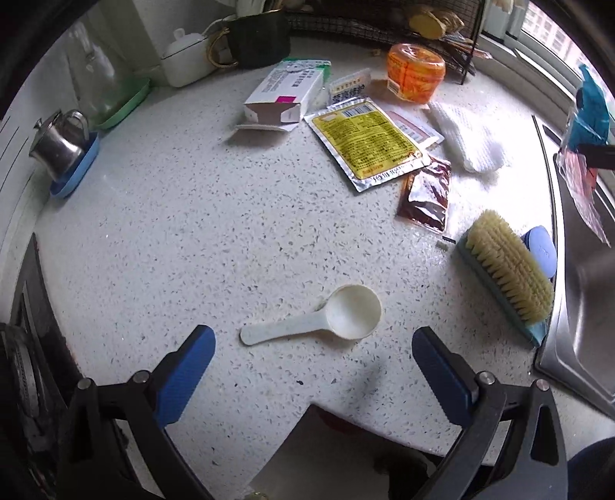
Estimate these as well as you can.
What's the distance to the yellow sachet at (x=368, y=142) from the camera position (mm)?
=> 170 mm
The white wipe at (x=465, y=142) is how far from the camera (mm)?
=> 158 mm
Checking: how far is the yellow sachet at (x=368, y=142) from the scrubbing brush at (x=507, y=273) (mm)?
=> 141 mm
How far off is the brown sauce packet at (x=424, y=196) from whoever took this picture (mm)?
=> 154 mm
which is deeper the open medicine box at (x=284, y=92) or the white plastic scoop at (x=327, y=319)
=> the open medicine box
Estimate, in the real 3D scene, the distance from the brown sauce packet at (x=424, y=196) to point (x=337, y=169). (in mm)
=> 69 mm
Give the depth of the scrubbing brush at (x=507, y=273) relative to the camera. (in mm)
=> 112 mm
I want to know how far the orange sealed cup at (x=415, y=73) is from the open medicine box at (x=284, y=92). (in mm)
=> 130 mm
